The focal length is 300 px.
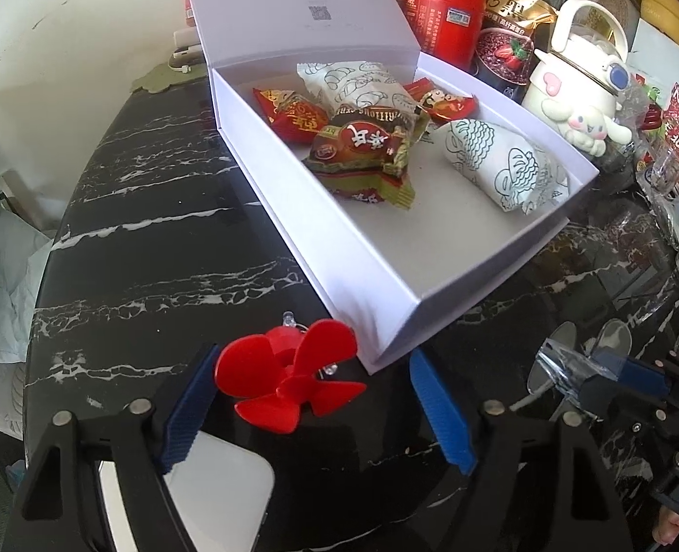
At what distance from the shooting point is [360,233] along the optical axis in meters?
0.088

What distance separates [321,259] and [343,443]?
0.076 metres

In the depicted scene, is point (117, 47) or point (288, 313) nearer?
point (288, 313)

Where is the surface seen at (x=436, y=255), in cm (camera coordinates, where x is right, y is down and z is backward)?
(5.4, -1.1, -16.1)

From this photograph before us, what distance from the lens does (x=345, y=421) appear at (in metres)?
0.111

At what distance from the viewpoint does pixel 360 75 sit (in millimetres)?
199

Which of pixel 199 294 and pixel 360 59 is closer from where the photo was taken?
pixel 199 294

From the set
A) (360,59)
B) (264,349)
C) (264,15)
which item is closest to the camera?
(264,349)

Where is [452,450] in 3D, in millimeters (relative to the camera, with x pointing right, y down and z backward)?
(34, 51, -72)

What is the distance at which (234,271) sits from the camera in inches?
5.68

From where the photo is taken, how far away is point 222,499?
0.265ft

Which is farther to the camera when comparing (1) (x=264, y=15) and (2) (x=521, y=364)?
(1) (x=264, y=15)

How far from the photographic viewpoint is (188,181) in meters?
0.179

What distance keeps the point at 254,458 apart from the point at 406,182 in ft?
0.446

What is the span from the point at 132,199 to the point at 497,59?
443 mm

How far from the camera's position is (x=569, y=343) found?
14.0 cm

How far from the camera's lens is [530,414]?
0.116 m

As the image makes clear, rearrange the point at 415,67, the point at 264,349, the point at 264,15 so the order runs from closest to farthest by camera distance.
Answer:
the point at 264,349 < the point at 264,15 < the point at 415,67

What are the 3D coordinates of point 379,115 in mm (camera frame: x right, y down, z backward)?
(23, -87, -145)

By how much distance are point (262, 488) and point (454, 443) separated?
0.069m

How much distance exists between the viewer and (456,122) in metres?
0.174

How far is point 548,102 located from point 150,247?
31.4 cm

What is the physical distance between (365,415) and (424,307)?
0.059 metres
